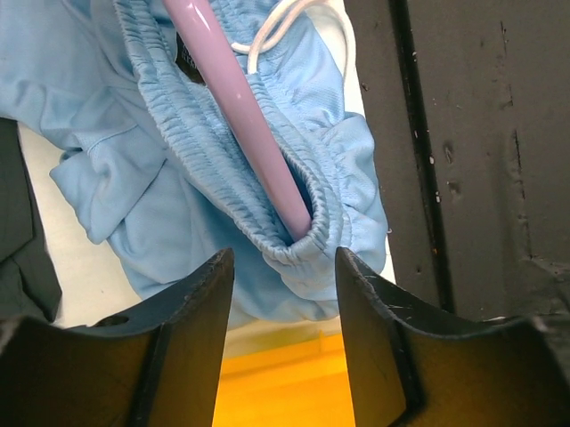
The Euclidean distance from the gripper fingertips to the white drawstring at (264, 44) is 16.4 centimeters.
